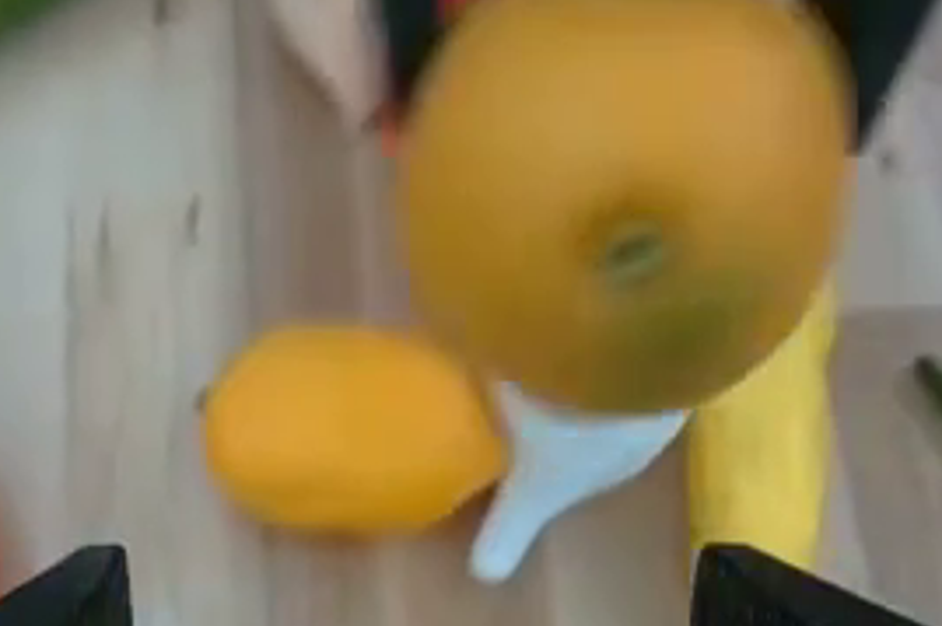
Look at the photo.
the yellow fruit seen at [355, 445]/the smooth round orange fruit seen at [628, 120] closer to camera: smooth round orange fruit
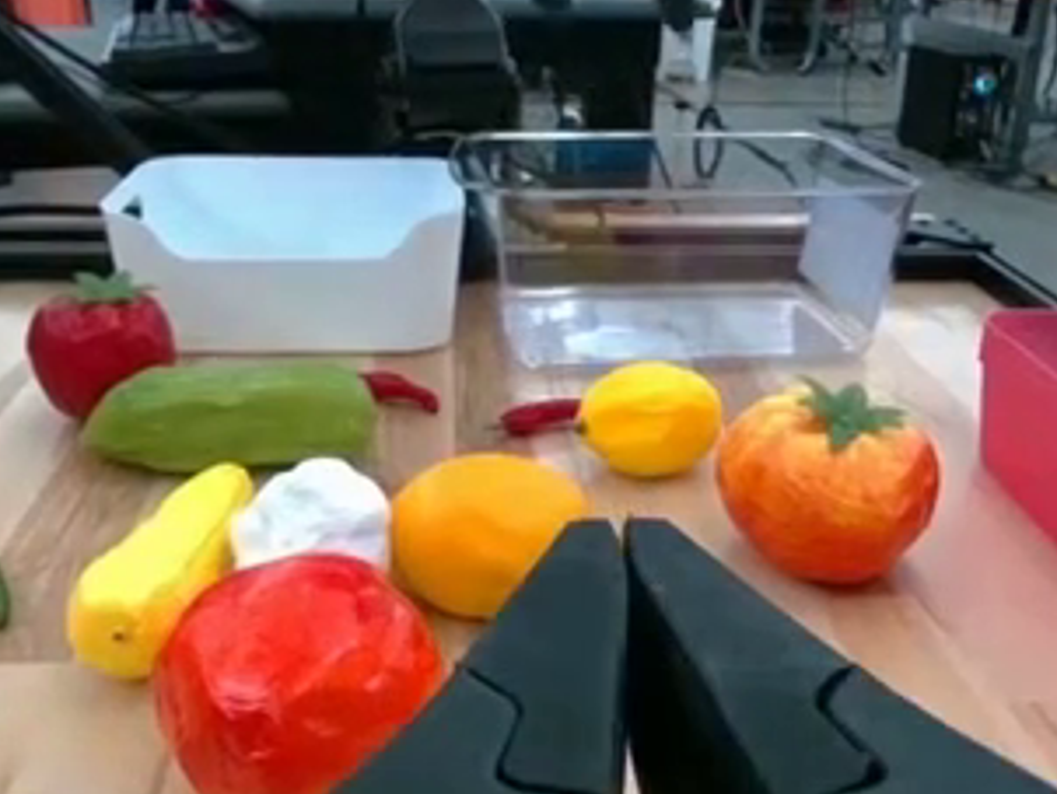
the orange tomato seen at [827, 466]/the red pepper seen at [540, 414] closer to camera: orange tomato
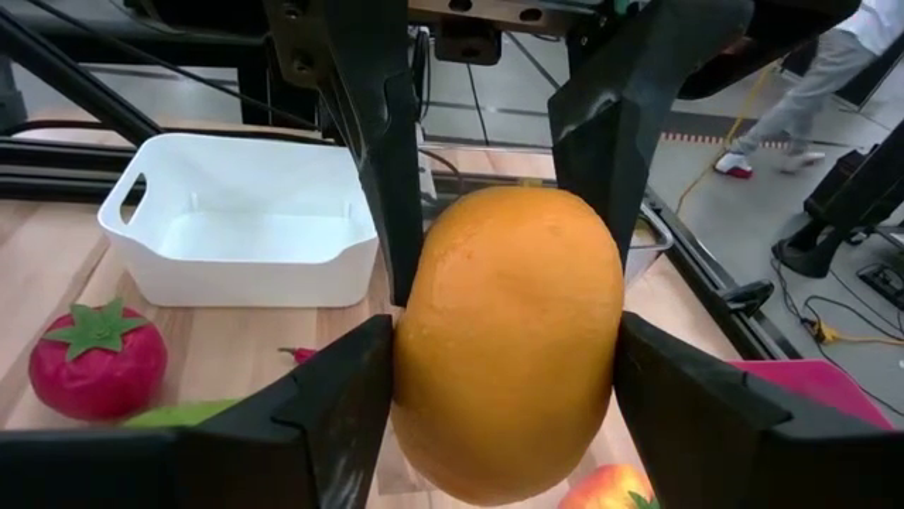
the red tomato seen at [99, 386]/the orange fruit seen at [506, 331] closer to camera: orange fruit
